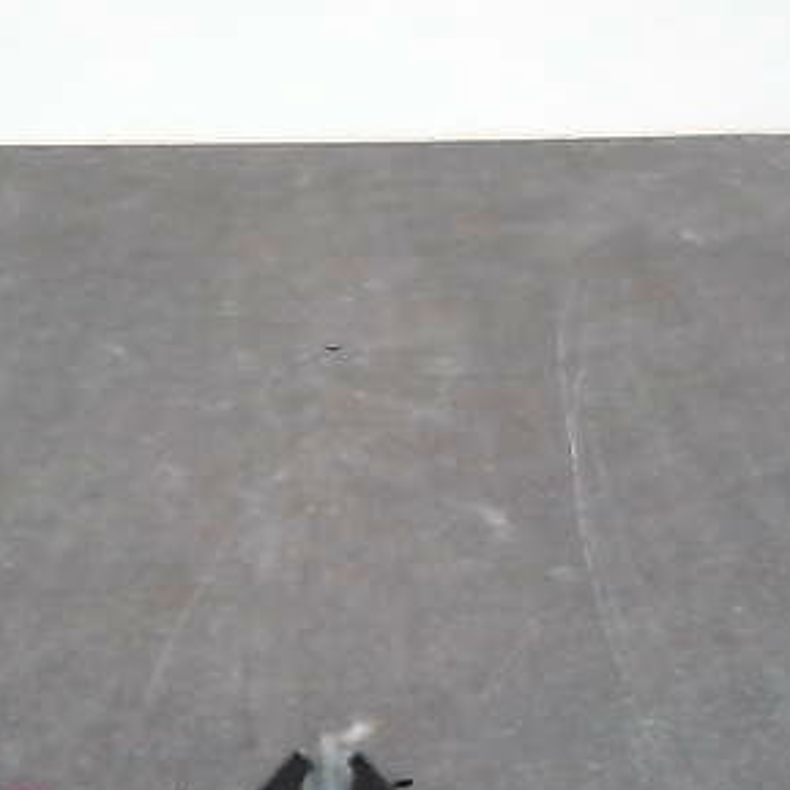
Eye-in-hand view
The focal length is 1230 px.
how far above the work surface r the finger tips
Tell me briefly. To bring its tips level with the work surface, the hand must descend 11.6 cm.
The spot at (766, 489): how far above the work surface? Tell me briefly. Measured up from the work surface, the spot at (766, 489) is at 0.0 cm.
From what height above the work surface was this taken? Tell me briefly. The camera is 21.2 cm above the work surface.
